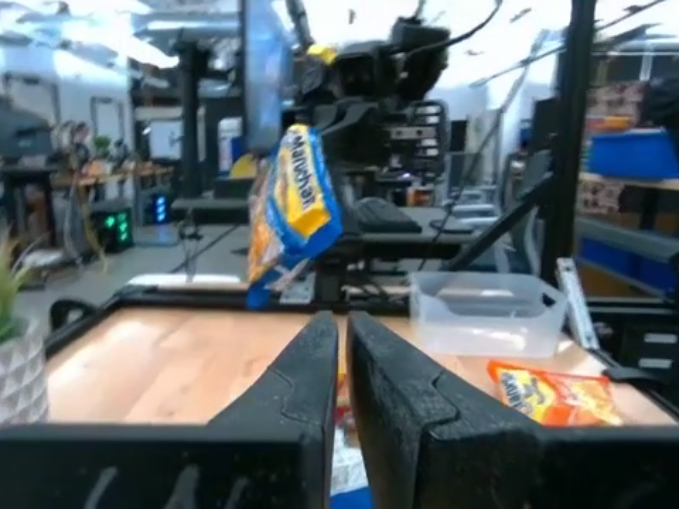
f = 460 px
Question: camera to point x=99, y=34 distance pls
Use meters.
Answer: It's roughly 4.864m from the lens.

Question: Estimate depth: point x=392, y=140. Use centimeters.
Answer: 44.1cm or so.

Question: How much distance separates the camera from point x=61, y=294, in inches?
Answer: Its depth is about 131.5in.

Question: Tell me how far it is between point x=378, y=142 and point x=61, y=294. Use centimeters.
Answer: They're about 364.7cm apart.

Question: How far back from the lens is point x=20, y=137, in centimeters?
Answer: I'd say 384.2cm.

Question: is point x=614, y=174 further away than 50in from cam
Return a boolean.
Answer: true

